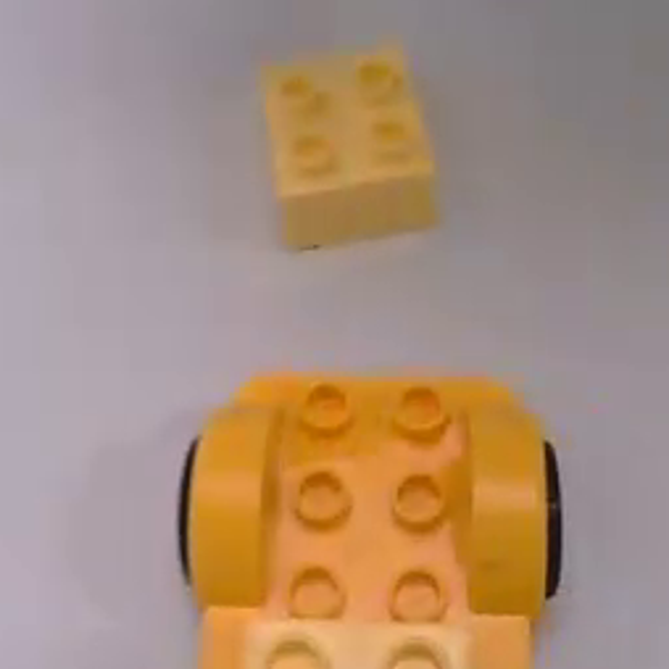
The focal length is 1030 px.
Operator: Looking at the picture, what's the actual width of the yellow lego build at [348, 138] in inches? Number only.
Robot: 1.2
